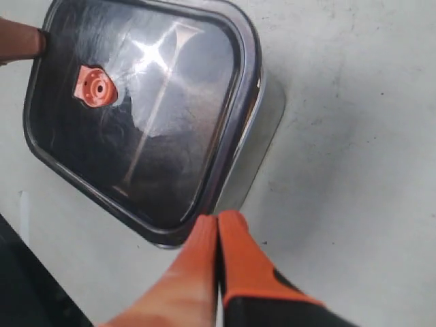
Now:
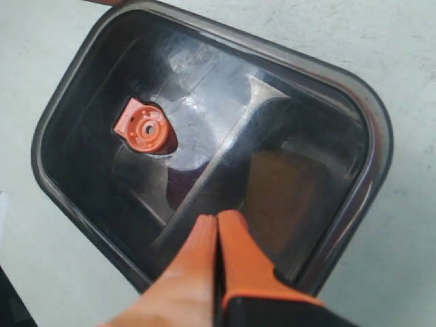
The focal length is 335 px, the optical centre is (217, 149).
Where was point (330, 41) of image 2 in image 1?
[249, 2]
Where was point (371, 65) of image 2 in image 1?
[284, 17]
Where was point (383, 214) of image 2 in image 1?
[306, 144]
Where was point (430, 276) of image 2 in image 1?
[347, 187]
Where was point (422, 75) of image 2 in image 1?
[324, 15]
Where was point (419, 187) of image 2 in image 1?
[331, 114]
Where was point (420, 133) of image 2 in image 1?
[327, 68]
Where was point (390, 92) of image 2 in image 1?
[300, 38]
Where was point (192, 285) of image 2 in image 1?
on the gripper
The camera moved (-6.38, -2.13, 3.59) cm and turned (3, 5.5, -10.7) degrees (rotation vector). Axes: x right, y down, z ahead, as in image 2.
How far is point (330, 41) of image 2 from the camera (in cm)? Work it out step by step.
Same point in image 1: (249, 2)
Lens distortion: small
Corrected for the turn = (249, 2) rotated by (-3, -5.5, 10.7) degrees = (241, 29)
Shift in x = 241 − 330 = -89 px
Pixels from centre = 241 − 217 = 24 px
Depth = (focal length × move right − pixels from centre × move ahead) / shift = (335 × (-6.38) − 24 × 3.59) / (-89) = (-2137.3 − 86.16) / (-89) = -2223.46 / (-89) = 25.0 cm
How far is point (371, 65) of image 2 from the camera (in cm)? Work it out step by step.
Same point in image 1: (284, 17)
Lens distortion: small
Corrected for the turn = (284, 17) rotated by (-3, -5.5, 10.7) degrees = (271, 50)
Shift in x = 271 − 371 = -100 px
Pixels from centre = 271 − 217 = 54 px
Depth = (focal length × move right − pixels from centre × move ahead) / shift = (335 × (-6.38) − 54 × 3.59) / (-100) = (-2137.3 − 193.86) / (-100) = -2331.16 / (-100) = 23.3 cm
